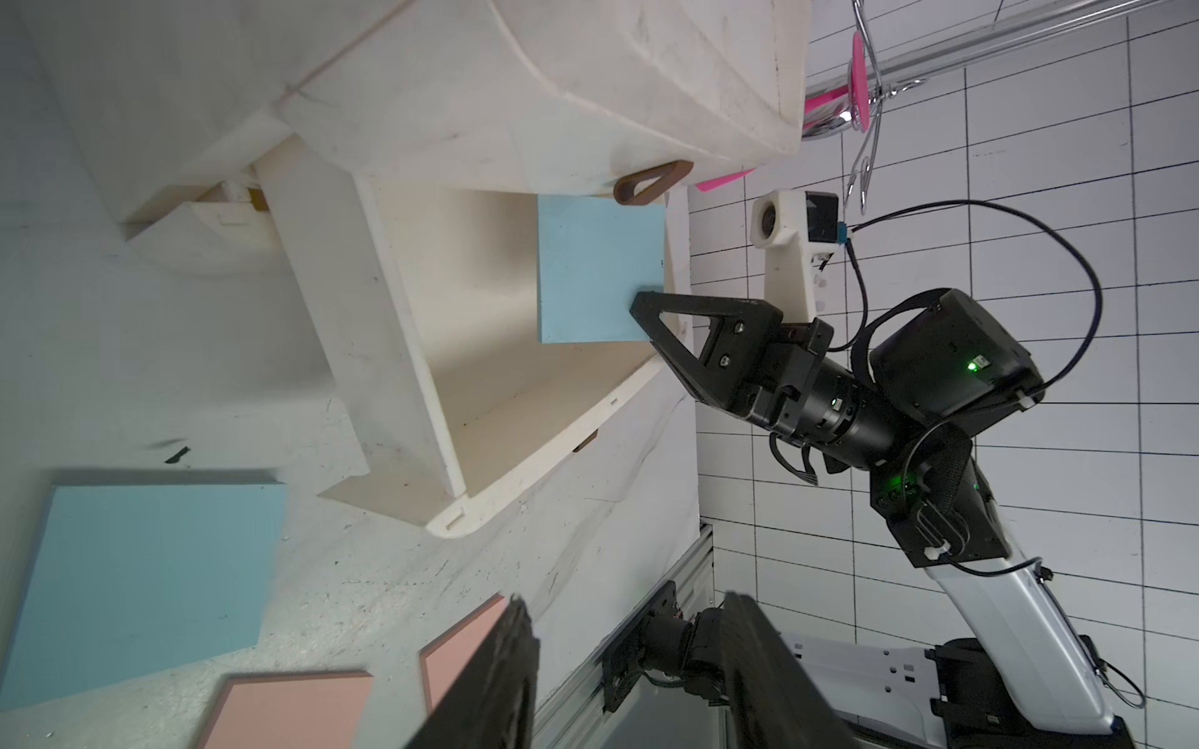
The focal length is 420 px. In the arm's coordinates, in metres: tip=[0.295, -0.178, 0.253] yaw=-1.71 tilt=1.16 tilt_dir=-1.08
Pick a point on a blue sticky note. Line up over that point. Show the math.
Blue sticky note: pixel (147, 586)
Going straight down, the gripper lands at: (203, 512)
Offset right in the image: about -0.016 m
Offset up in the image: about -0.027 m
Image right, in the arm's axes = (cos(yaw), sin(yaw)) = (cos(-1.71), sin(-1.71)) = (-0.139, -0.990)
Image up, in the arm's axes = (-sin(yaw), cos(yaw)) = (0.990, -0.139)
Move = offset right * image right + offset up * image up = -0.016 * (-0.139, -0.990) + (-0.027) * (0.990, -0.139) = (-0.025, 0.020) m
Goal = tip + move = (0.295, -0.178) + (-0.025, 0.020) = (0.270, -0.158) m
Distance to move = sqrt((-0.025)^2 + 0.020^2) = 0.032 m
Lined up to begin with (within 0.02 m)? 0.032 >= 0.02, so no
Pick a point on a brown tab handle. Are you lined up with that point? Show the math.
Brown tab handle: pixel (676, 170)
Going straight down, the gripper lands at: (203, 512)
Offset right in the image: about 0.083 m
Offset up in the image: about 0.147 m
Image right, in the arm's axes = (cos(yaw), sin(yaw)) = (cos(-1.71), sin(-1.71)) = (-0.139, -0.990)
Image up, in the arm's axes = (-sin(yaw), cos(yaw)) = (0.990, -0.139)
Move = offset right * image right + offset up * image up = 0.083 * (-0.139, -0.990) + 0.147 * (0.990, -0.139) = (0.134, -0.103) m
Goal = tip + move = (0.295, -0.178) + (0.134, -0.103) = (0.429, -0.281) m
Distance to move = sqrt(0.134^2 + (-0.103)^2) = 0.169 m
Lined up (within 0.02 m)? 0.169 >= 0.02, so no
